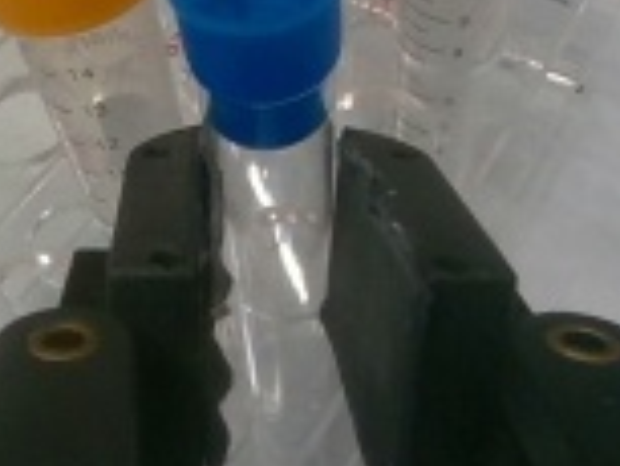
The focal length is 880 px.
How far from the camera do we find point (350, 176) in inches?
3.60

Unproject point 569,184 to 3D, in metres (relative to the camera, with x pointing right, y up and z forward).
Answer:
(0.057, 0.011, 0.208)

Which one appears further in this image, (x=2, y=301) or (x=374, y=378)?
(x=2, y=301)

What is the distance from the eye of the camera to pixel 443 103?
137 mm

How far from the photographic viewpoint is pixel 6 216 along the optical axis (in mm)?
123

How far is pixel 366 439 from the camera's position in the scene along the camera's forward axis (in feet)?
0.286

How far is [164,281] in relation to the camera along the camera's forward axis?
73 mm

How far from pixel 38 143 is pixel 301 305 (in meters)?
0.058

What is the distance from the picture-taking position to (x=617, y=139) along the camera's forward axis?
0.705ft

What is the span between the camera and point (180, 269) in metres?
0.073

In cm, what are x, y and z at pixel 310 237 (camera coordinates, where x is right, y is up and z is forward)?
(0.0, 0.0, 9.3)

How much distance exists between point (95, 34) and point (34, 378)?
0.038 meters

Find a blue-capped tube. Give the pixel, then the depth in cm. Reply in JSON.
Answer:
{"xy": [257, 26], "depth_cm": 6.5}

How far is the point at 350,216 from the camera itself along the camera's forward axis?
0.295 ft

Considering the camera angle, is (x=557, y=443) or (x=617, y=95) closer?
(x=557, y=443)

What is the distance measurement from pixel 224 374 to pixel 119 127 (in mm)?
26

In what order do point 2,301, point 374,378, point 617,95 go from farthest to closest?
1. point 617,95
2. point 2,301
3. point 374,378
